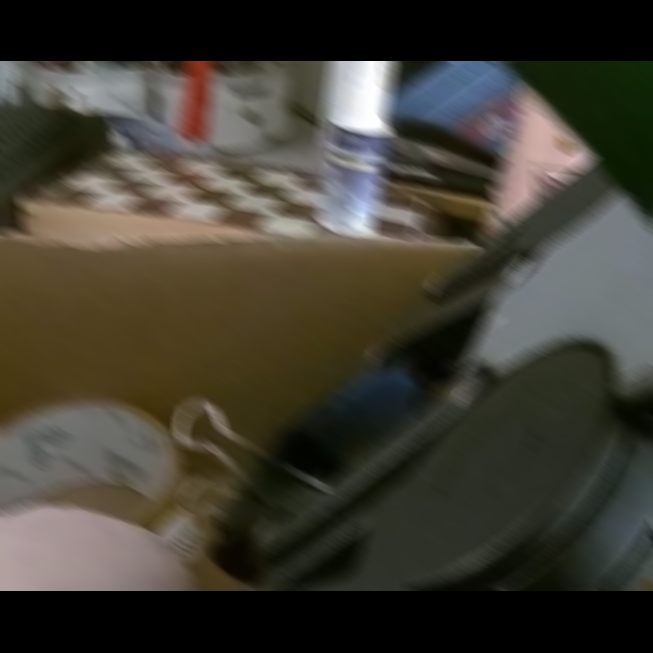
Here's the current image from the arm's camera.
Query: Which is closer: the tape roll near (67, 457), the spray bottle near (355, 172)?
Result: That would be the tape roll.
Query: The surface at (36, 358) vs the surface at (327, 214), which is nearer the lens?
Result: The surface at (36, 358), by the look of it.
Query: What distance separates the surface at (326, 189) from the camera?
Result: 0.427 meters, roughly.
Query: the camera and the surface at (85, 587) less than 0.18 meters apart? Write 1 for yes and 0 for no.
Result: 1
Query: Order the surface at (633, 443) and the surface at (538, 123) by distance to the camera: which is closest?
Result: Going with the surface at (633, 443).
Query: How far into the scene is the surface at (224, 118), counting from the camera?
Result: The camera is 0.679 meters from the surface at (224, 118).
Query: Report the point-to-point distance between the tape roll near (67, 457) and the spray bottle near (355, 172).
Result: About 0.242 meters.
